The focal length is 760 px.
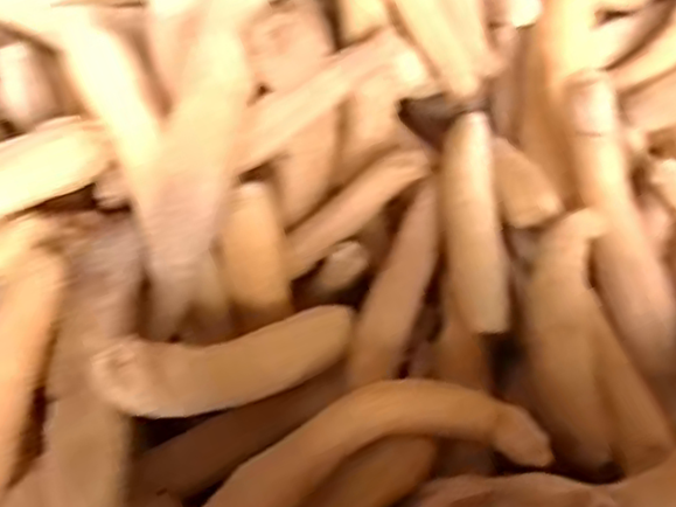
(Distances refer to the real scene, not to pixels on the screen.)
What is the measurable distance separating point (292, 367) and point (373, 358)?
10.1 cm

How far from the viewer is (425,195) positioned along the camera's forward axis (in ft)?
3.050

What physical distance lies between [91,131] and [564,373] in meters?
0.548

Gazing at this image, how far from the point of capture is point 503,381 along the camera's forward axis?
89.0 centimetres

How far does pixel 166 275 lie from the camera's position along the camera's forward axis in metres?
0.741

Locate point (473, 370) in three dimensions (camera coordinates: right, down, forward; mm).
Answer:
(150, 130, 833)

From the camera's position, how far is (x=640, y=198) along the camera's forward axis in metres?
0.944

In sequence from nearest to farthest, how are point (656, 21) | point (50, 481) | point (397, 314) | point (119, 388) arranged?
point (119, 388) < point (50, 481) < point (397, 314) < point (656, 21)

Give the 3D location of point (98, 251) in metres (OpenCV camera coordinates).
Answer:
(-0.238, -0.002, 0.760)

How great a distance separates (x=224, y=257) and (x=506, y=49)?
1.687ft

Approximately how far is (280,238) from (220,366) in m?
0.196

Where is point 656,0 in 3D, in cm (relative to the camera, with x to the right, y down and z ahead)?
(47.1, -37.4, 110.3)

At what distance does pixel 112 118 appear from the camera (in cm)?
78.3

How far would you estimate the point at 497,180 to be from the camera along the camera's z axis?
0.910m

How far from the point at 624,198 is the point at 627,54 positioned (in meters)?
0.399

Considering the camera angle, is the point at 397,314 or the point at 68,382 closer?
the point at 68,382

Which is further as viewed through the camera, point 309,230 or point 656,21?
point 656,21

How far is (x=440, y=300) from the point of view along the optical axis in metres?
0.906

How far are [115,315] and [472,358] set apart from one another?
1.248 ft

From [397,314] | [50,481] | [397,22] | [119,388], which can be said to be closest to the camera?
[119,388]

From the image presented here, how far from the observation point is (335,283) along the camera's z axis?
949 millimetres

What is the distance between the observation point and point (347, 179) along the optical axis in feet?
3.273

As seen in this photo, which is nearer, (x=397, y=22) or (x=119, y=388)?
(x=119, y=388)
